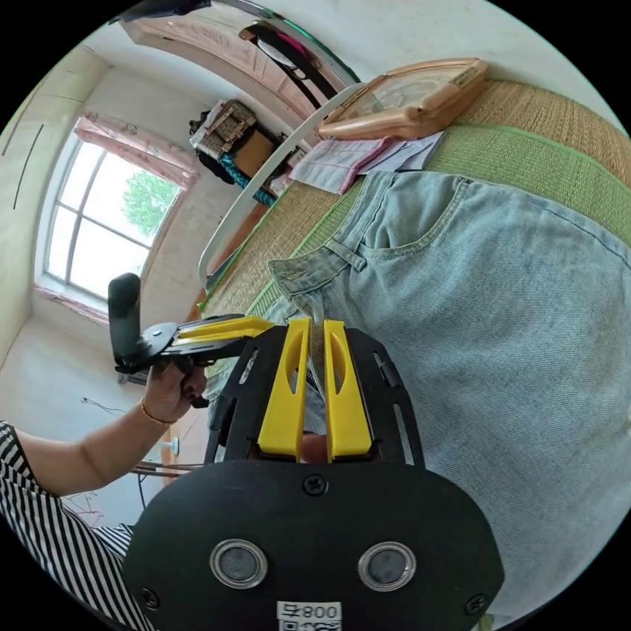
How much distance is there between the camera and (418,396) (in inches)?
7.32

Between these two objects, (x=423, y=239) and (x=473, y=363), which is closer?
(x=473, y=363)

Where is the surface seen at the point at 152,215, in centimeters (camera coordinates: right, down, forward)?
(-232.1, -147.0, 218.6)

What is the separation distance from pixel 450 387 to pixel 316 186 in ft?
1.970

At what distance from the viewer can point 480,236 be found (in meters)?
0.187

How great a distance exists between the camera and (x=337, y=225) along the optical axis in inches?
16.50

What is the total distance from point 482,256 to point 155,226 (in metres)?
3.508

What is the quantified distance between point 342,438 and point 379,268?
24.8cm

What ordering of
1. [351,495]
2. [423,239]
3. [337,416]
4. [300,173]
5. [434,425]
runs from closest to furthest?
[351,495]
[337,416]
[434,425]
[423,239]
[300,173]

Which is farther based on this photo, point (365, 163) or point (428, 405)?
point (365, 163)

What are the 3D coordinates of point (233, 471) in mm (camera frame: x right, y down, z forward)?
(-23, 42, 43)

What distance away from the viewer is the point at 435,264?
0.221 m

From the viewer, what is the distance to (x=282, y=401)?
0.071 metres

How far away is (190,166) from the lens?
6.902 ft

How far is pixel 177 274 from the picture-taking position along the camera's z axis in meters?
2.827

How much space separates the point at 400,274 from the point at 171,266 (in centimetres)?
347.8

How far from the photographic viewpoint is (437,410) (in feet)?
0.552

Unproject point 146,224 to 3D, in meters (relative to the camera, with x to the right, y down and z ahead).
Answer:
(-2.415, -1.347, 2.205)

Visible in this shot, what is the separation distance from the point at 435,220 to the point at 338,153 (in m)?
0.463

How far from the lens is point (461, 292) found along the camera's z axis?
190 millimetres

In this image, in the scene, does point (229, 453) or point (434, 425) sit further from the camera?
point (434, 425)

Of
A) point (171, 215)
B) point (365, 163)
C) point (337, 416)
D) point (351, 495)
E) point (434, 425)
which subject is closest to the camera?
point (351, 495)

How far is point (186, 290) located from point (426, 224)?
143.81 inches
